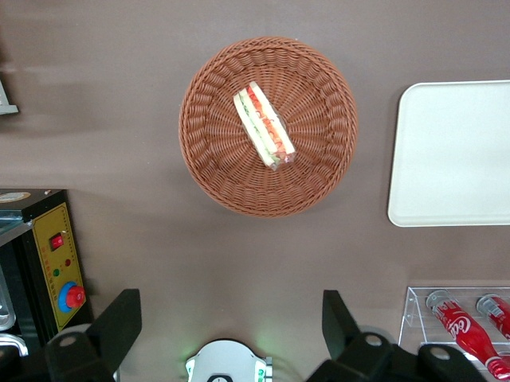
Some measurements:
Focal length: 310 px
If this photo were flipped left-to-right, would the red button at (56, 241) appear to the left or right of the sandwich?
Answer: right
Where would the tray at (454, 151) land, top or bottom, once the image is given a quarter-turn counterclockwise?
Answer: top
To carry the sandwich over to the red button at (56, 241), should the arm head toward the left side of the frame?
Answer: yes
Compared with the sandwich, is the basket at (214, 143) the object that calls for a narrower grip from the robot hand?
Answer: no
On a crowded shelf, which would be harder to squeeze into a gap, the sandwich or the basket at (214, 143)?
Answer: the basket
